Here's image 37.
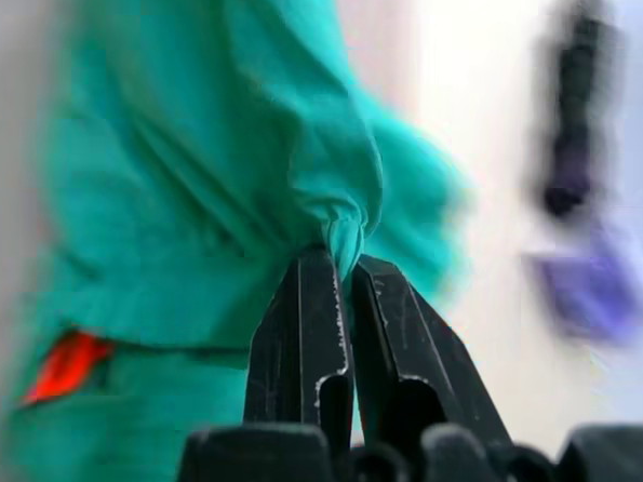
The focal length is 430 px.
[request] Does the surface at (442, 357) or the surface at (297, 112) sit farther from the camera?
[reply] the surface at (297, 112)
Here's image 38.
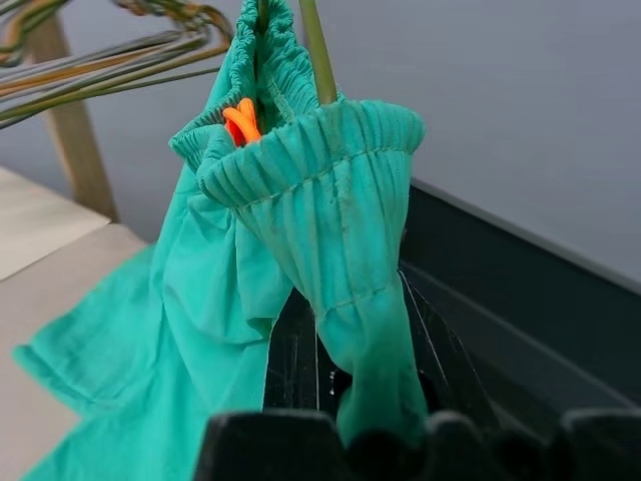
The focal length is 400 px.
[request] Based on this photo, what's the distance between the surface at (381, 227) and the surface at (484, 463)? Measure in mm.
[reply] around 35 mm
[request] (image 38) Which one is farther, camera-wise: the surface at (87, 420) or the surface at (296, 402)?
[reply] the surface at (87, 420)
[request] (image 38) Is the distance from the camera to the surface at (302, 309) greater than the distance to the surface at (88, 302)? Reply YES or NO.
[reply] NO
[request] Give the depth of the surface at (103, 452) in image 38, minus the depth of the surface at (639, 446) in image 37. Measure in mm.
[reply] 172 mm
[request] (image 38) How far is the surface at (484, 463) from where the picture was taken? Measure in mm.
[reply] around 52 mm
